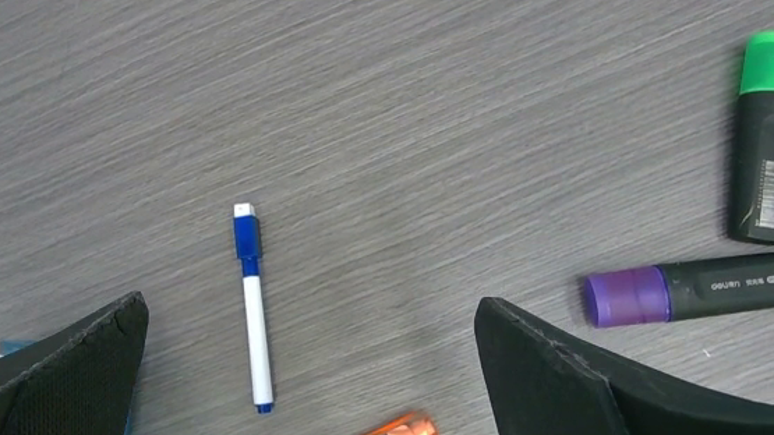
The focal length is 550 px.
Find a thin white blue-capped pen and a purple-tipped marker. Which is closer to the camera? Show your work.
Thin white blue-capped pen: pixel (246, 218), depth: about 29.5 cm
Purple-tipped marker: pixel (667, 292), depth: about 25.1 cm
Depths: 25.1 < 29.5
Closer to the camera: purple-tipped marker
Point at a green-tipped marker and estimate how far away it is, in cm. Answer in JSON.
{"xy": [750, 218], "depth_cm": 25.6}
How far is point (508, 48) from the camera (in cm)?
30.4
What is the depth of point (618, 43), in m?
0.29
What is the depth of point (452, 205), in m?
0.29
